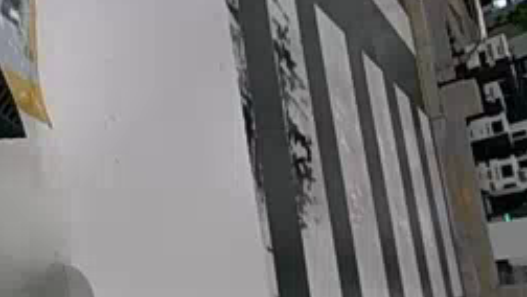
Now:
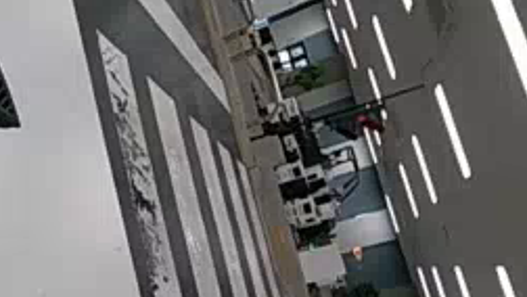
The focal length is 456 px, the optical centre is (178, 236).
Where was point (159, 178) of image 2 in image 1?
[320, 116]
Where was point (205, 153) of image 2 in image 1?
[378, 97]
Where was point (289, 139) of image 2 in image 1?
[491, 87]
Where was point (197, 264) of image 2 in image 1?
[356, 212]
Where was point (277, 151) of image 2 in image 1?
[472, 99]
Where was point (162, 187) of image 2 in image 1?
[321, 125]
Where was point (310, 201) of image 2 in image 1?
[512, 163]
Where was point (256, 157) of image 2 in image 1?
[443, 107]
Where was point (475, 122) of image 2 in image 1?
out of view
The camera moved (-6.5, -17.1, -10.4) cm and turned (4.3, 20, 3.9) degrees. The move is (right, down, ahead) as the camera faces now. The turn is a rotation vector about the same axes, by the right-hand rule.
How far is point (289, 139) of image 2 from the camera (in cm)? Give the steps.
Same point in image 1: (491, 87)
Lens distortion: small
With the camera's turn undone = (491, 87) rotated by (-4.3, -20, -3.9) degrees = (284, 130)
Disparity in y = 130 − 139 = -9 px, too small to triangulate
Depth by eye ≈ 903.5 cm
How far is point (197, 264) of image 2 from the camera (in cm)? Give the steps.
Same point in image 1: (356, 212)
Lens distortion: small
With the camera's turn undone = (356, 212) rotated by (-4.3, -20, -3.9) degrees = (188, 241)
Disparity in y = 241 − 264 = -23 px
Pixels from centre = 241 − 236 = 5 px
Depth = (focal length × move down − pixels from centre × move ahead) ÷ disparity = (456 × (-17.1) − 5 × (-10.4)) ÷ (-23) = (-7797.6 − (-52)) ÷ (-23) = -7745.6 ÷ (-23) = 336.8 cm
